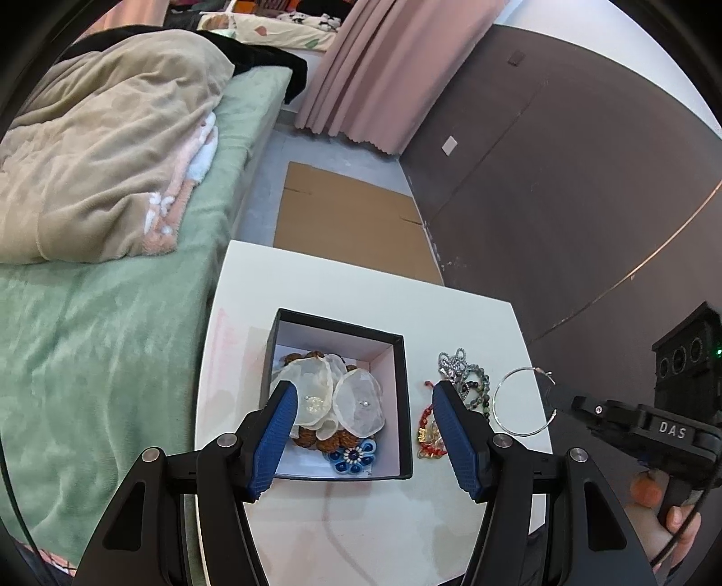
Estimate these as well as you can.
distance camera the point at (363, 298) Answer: about 31.3cm
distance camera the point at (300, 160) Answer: about 120.2cm
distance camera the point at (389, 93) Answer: about 117.9cm
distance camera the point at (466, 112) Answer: about 104.6cm
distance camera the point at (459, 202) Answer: about 109.5cm
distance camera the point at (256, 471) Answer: about 6.5cm
